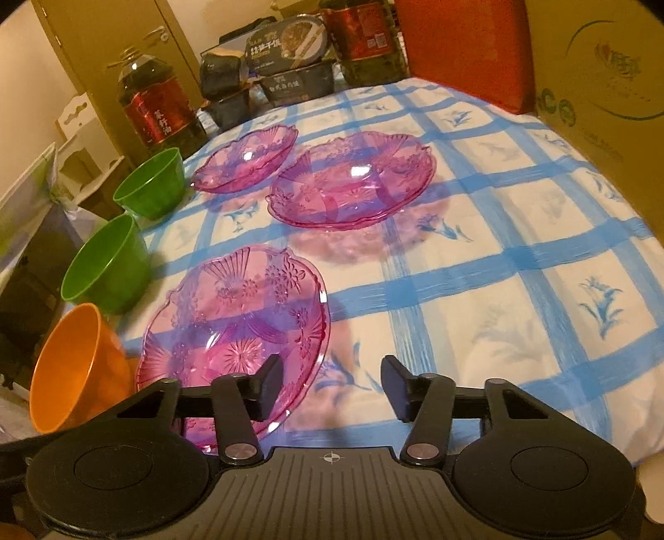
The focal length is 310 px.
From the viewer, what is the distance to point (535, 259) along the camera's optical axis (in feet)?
0.729

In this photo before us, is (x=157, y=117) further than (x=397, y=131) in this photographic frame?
Yes

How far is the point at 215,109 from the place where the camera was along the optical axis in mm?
610

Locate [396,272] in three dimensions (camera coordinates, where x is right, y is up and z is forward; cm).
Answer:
(5.5, 1.3, 26.1)

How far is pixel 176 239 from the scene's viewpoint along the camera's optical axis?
406mm

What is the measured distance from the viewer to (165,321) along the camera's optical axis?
0.883 feet

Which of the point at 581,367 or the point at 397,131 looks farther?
the point at 397,131

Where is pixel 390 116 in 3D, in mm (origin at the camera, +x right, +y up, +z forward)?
(97, 284, 454)

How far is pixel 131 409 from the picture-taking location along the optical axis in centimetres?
6.9

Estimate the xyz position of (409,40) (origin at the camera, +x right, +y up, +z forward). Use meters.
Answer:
(0.166, 0.528, 0.494)

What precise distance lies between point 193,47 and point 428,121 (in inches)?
72.46

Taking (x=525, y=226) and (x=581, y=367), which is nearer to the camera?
(x=581, y=367)

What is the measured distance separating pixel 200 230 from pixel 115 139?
167.2 cm

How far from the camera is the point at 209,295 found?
29.5cm

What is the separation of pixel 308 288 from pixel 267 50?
630 mm

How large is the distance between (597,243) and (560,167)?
124mm

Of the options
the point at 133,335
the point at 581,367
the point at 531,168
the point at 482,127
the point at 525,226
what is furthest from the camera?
the point at 482,127

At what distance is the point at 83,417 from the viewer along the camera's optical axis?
0.593ft

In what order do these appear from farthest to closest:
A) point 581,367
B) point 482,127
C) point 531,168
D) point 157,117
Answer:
point 157,117, point 482,127, point 531,168, point 581,367

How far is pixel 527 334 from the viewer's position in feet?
0.620

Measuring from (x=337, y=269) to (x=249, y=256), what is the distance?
8.4 cm

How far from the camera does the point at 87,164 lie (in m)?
1.339

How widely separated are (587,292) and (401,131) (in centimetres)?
34.0
